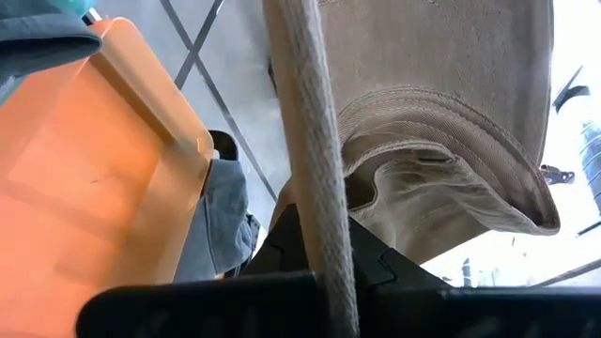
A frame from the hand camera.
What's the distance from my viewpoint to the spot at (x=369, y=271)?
62 mm
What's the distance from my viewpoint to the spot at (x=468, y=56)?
169 mm
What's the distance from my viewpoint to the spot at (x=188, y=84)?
1839 mm
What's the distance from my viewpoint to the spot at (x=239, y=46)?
2469 mm
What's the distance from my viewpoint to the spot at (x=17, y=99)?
223 mm
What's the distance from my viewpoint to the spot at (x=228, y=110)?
2362 mm
